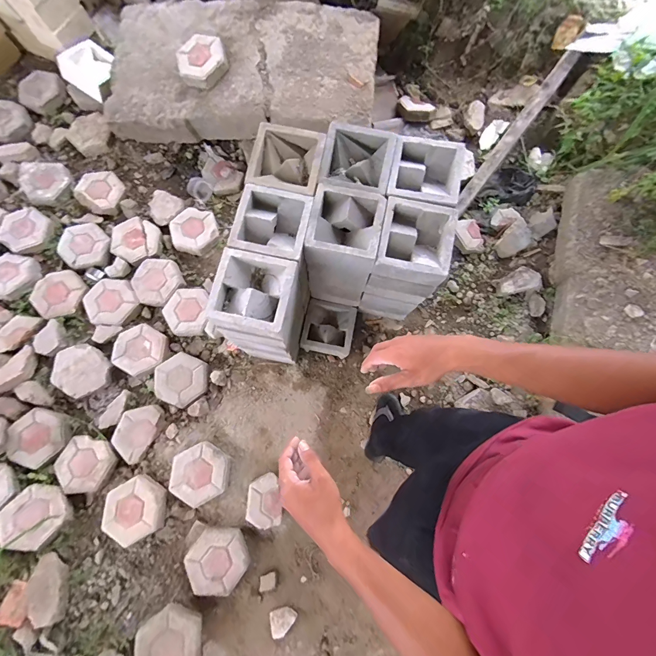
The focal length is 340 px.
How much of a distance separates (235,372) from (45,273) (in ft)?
3.182

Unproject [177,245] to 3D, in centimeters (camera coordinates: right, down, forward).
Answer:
(-67.7, -37.0, 151.2)

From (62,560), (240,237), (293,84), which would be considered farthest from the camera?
(293,84)

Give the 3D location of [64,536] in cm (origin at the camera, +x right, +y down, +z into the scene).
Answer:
(-92.9, 73.3, 118.5)

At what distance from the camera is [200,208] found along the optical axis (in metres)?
1.577

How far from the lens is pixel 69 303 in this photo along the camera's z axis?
4.672ft

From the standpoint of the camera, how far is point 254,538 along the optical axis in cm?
124.9

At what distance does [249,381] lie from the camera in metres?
1.413

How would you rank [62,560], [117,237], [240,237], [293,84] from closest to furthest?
[240,237] < [62,560] < [293,84] < [117,237]

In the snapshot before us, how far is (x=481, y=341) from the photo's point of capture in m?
0.455

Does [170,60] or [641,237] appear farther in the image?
[170,60]

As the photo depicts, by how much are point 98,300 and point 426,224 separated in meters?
1.335

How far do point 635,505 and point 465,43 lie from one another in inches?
83.78

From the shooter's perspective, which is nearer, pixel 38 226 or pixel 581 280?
pixel 581 280

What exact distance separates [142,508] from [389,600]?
1.138m

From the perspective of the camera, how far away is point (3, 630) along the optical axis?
3.516 ft

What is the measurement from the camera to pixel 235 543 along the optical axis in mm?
1211

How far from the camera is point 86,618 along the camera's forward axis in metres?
1.119

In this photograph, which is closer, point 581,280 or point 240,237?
point 240,237

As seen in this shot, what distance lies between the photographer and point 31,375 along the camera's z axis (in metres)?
1.358

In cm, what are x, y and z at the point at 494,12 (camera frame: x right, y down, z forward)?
(72.7, -138.0, 147.3)

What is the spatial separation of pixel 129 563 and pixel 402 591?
48.84 inches

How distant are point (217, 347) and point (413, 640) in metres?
1.237
